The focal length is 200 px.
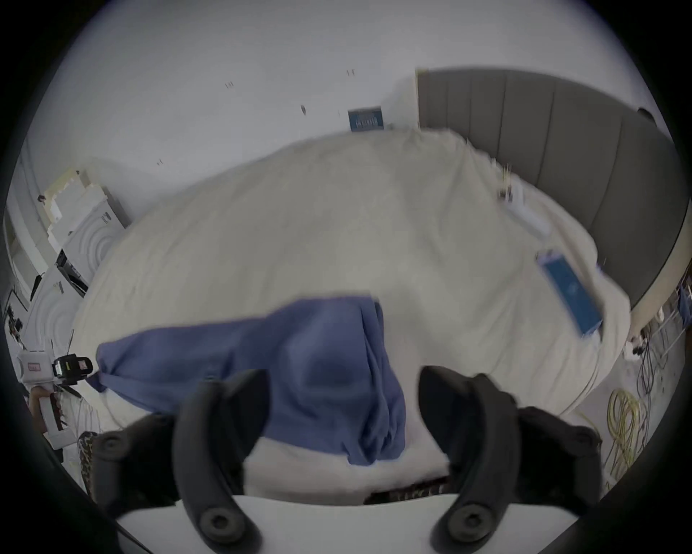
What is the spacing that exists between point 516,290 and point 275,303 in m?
0.341

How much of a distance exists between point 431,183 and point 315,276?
0.319 m

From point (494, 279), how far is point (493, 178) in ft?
0.986

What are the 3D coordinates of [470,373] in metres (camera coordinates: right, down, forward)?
(0.134, 0.104, 0.180)

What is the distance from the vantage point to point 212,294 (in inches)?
11.86

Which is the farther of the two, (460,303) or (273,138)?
(273,138)

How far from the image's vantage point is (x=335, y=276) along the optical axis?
287 millimetres

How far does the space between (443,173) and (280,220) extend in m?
0.389

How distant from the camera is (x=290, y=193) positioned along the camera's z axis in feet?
1.521

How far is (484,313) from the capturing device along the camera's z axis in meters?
0.215

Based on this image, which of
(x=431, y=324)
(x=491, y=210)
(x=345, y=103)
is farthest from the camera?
(x=345, y=103)

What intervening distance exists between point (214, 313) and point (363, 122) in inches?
44.10

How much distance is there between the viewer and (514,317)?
20.1cm

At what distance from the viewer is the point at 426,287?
0.829ft

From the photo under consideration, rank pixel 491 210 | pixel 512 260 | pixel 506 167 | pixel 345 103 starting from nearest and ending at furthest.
pixel 512 260 < pixel 491 210 < pixel 506 167 < pixel 345 103

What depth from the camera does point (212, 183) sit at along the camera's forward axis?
2.517 ft

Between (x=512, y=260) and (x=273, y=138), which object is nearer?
(x=512, y=260)

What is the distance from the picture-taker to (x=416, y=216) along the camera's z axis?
1.095 feet

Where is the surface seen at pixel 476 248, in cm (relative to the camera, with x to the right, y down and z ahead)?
(20.3, -4.6, 27.5)

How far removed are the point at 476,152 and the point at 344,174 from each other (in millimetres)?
393

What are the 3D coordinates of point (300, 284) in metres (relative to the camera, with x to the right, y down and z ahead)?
(-0.065, 0.009, 0.288)

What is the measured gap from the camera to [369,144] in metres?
0.630

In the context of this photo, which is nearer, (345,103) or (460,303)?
(460,303)
